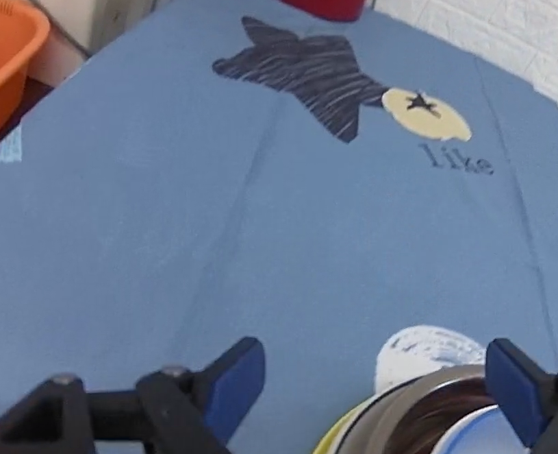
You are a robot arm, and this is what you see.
estimated 3D distance, the spot at pixel (158, 256) to the spot at pixel (409, 246): 7.1 inches
the spot at pixel (158, 256) depth value: 11.7 inches
the spot at pixel (524, 309) depth estimate: 13.9 inches
